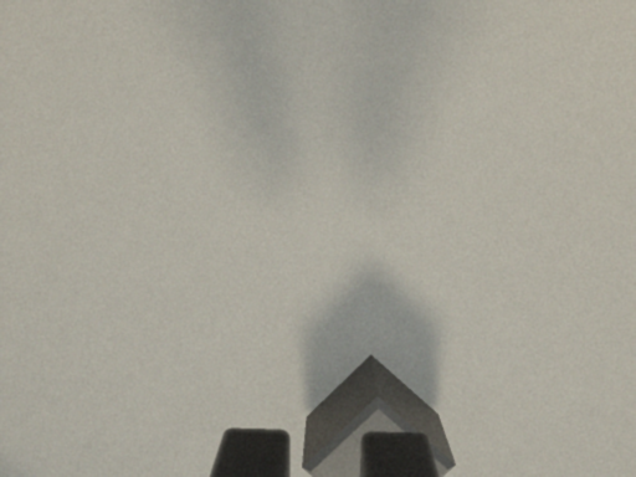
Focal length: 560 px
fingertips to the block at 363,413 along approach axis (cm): 2.2
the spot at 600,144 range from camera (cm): 11.9
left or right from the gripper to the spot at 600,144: right
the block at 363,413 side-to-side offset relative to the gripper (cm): right: 0.7
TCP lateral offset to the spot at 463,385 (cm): right: 3.3
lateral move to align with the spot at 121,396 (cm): left: 5.0
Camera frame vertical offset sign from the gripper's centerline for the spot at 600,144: up
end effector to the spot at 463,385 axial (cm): 4.3
